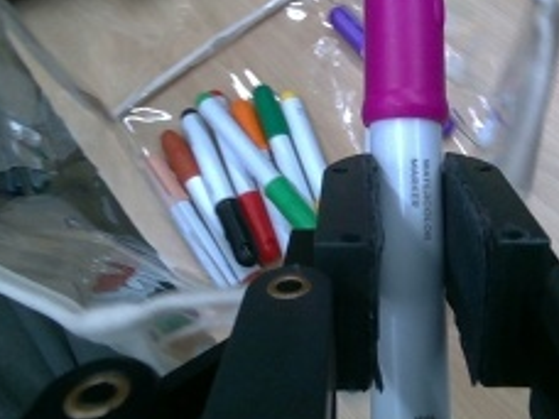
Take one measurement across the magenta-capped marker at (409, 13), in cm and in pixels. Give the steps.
Physical size ~ 1.7 cm
Edges: (366, 13), (442, 13)
Size in the image = 442 - 366 = 76 px
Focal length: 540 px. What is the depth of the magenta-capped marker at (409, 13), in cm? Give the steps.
Depth = focal length * physical size / size in the image = 540 * 1.7 / 76 = 12.1 cm
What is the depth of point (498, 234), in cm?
7.7
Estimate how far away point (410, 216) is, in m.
0.104
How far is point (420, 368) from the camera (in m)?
0.094
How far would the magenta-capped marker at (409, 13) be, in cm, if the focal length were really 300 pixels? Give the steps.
Depth = focal length * physical size / size in the image = 300 * 1.7 / 76 = 6.7 cm
